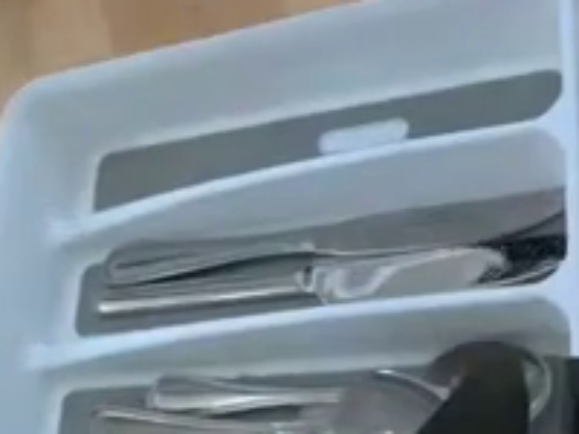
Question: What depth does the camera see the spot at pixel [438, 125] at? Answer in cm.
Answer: 38.9 cm.

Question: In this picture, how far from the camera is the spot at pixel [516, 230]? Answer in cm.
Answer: 34.9 cm.

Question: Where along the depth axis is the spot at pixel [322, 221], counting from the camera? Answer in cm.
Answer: 39.6 cm.

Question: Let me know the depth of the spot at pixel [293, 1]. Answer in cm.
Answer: 46.0 cm.

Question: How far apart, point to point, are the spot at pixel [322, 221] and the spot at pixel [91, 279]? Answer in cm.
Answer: 12.0 cm.

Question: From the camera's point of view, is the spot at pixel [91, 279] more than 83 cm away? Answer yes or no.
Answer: No.

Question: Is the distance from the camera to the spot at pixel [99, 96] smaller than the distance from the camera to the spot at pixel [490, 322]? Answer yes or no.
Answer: No.

